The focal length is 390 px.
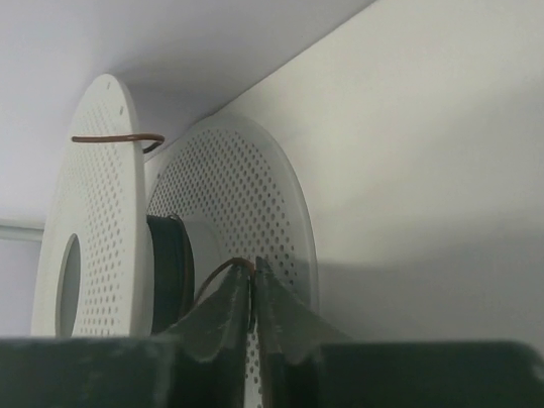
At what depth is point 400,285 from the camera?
0.361 feet

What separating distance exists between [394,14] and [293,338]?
106 mm

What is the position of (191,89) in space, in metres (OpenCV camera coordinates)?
(-0.042, -0.059, 0.202)

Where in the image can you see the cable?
(238, 261)

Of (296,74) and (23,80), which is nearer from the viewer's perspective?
(296,74)

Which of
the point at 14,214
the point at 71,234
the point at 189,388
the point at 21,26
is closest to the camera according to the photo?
the point at 189,388

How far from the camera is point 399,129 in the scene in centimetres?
11.9

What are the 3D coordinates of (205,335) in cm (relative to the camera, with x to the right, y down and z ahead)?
(-1.3, 2.6, 7.6)

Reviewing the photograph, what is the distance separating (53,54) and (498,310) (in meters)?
0.196

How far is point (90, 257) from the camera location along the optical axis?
0.153 metres

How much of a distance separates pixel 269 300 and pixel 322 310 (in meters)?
0.040

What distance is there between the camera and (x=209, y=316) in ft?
0.287

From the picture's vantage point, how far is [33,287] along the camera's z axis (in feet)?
2.044

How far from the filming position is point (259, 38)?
16.2 centimetres

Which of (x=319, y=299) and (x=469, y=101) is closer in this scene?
(x=469, y=101)

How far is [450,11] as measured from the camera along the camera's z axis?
0.112m

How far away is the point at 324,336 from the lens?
77 millimetres

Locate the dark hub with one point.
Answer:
(169, 272)

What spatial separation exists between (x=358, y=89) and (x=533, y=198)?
0.216 ft
